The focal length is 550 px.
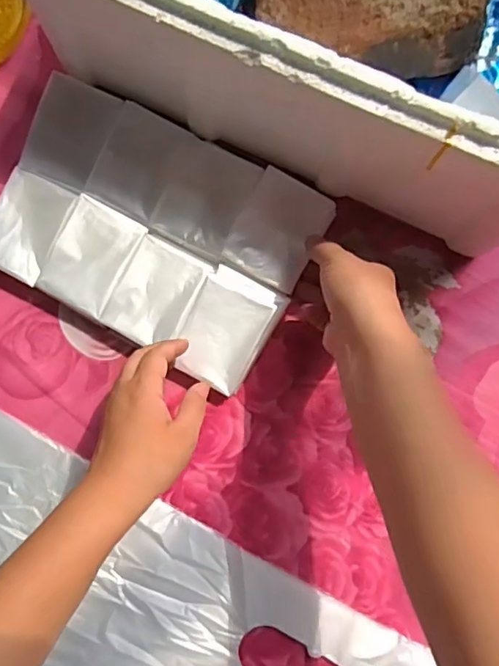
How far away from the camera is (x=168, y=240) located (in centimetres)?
45.0

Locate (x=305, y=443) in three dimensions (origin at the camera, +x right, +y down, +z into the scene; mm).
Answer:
(46, 93, 461)

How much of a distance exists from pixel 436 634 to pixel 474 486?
7.6cm

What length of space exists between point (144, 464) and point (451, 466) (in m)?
0.175

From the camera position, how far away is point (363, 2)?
397 millimetres

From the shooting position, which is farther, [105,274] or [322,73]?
[105,274]

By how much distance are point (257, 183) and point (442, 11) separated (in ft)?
0.547

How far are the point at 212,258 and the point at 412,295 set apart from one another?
0.171 m

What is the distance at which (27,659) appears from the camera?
0.280m

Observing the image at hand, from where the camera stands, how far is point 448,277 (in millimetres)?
473

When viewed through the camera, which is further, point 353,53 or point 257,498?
point 257,498

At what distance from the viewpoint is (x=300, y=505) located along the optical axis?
45.5 centimetres

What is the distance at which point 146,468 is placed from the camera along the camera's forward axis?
334 mm

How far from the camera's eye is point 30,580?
289 millimetres

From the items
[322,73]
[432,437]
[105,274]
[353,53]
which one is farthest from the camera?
[105,274]

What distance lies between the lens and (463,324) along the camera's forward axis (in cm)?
47.1

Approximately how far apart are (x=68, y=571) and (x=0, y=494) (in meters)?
0.187

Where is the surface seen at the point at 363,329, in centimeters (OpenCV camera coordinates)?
(6.9, -0.2, 34.3)

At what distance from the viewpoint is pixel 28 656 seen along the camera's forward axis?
282mm

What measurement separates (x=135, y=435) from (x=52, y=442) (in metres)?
0.145

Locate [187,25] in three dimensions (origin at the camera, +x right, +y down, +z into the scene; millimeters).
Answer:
(-39, -186, 334)

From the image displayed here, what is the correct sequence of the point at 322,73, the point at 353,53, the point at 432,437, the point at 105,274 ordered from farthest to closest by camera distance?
1. the point at 105,274
2. the point at 353,53
3. the point at 322,73
4. the point at 432,437
